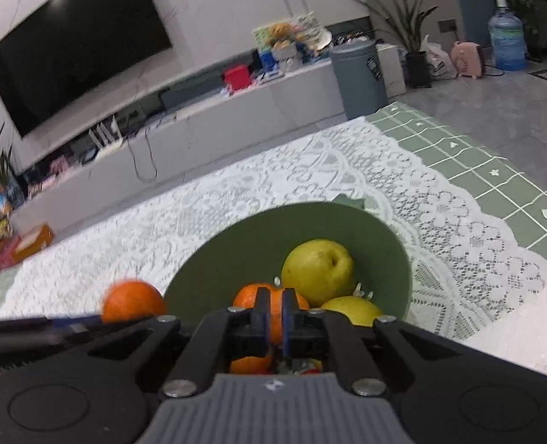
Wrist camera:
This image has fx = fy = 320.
<question>distance camera the spot at pixel (492, 268)
(in m)</question>
<answer>0.255 meters from the camera.</answer>
<question>Is the spot at pixel (46, 304) out past 0.9 meters from the camera? Yes or no?</question>
<answer>no</answer>
<question>The spot at pixel (364, 61) vs the spot at pixel (397, 16), which is nearer the lens?</question>
<answer>Looks like the spot at pixel (364, 61).</answer>
<question>please estimate depth for the spot at pixel (34, 312)
(in m)</question>
<answer>Looks like 0.466 meters.</answer>
<question>Of the spot at pixel (416, 26) and the spot at pixel (523, 316), which sits deeper in the scene?</question>
<answer>The spot at pixel (416, 26), I'd say.</answer>
<question>How far is the spot at pixel (492, 268) away from the spot at pixel (46, 304) (m)?</question>
<answer>roughly 0.668 meters</answer>
<question>Checking: how far is the spot at pixel (523, 316) from the spot at pixel (397, 16) (m)?</question>
<answer>Close to 2.080 meters.</answer>
